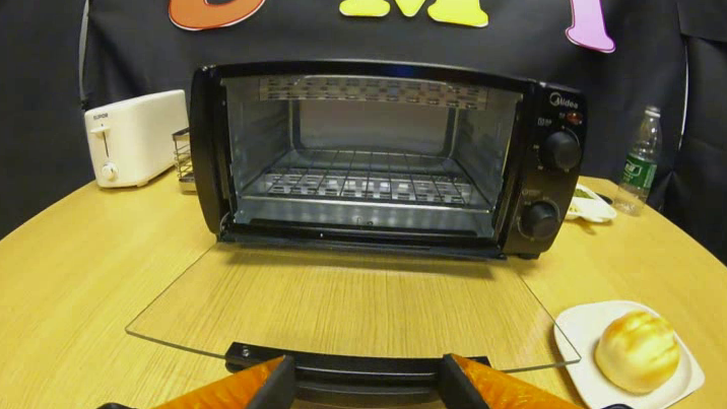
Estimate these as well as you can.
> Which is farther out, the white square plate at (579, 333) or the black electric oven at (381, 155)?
the black electric oven
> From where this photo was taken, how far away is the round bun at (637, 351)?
approximately 13.7 centimetres
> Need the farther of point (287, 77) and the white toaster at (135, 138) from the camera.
the white toaster at (135, 138)
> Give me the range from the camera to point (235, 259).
approximately 30.2 centimetres
